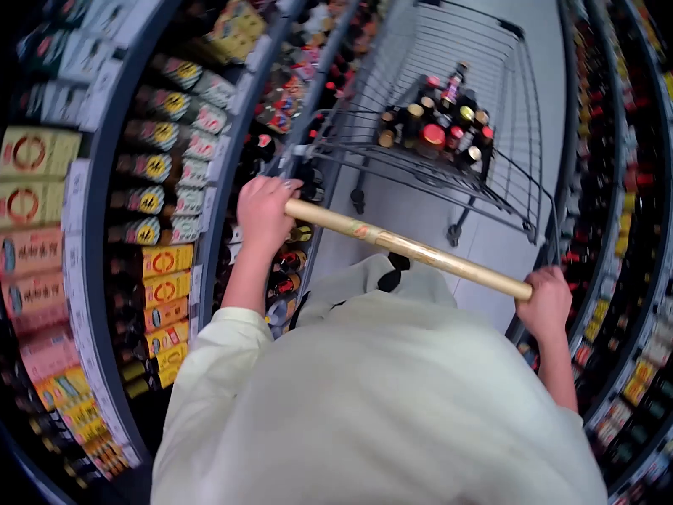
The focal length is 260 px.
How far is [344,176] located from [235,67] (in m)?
0.83

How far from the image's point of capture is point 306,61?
678 mm

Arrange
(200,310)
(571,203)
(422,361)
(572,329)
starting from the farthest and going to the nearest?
(571,203)
(572,329)
(200,310)
(422,361)

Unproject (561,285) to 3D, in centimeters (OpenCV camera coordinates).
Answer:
(33.0, 5.1, 27.0)

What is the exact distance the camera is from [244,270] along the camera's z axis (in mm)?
351

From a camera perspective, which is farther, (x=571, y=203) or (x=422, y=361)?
(x=571, y=203)

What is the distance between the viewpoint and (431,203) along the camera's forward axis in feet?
3.96

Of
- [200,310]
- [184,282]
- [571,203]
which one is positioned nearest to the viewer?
[184,282]

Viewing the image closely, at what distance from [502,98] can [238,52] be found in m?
0.82

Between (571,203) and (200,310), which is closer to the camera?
(200,310)

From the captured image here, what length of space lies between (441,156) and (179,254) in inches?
32.37

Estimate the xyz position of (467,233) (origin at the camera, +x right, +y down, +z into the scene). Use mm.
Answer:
(619, -89, 1109)

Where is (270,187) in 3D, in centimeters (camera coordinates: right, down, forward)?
(-9.2, -9.0, 34.5)

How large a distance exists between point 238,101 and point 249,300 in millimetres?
431

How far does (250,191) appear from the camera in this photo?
0.35m

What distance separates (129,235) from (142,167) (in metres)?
0.12

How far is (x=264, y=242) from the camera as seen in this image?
349mm

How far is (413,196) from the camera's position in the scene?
122.3 cm

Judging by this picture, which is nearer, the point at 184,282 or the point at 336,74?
the point at 184,282

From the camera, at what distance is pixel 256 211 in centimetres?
34.6

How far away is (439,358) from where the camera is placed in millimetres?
167

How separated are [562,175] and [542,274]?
4.016 feet

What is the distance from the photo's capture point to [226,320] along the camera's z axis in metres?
0.32
